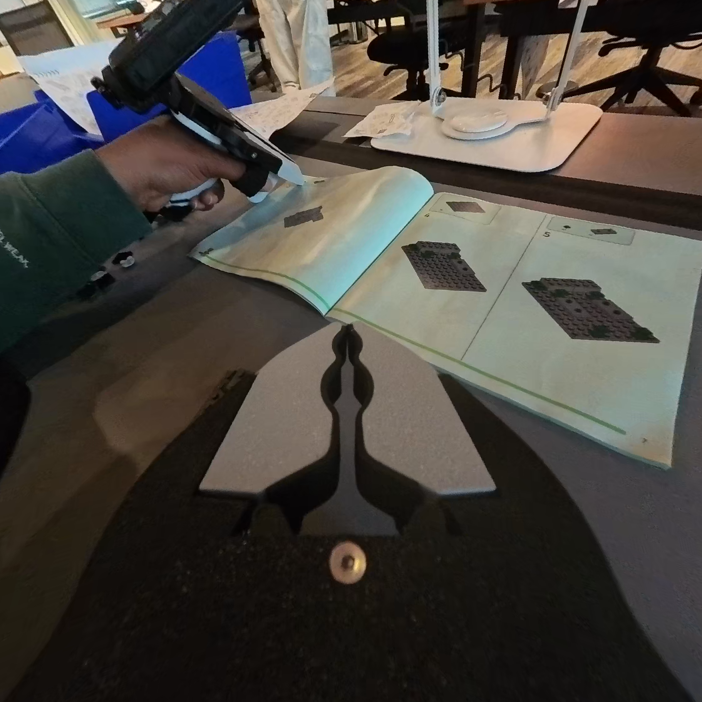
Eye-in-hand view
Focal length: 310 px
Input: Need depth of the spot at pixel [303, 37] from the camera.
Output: 144.5 centimeters.
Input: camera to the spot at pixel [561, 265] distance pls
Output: 22.0 centimeters.
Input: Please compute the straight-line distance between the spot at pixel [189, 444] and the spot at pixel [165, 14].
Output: 30.6 centimeters.
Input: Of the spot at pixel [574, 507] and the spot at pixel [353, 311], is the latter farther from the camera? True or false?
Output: True.
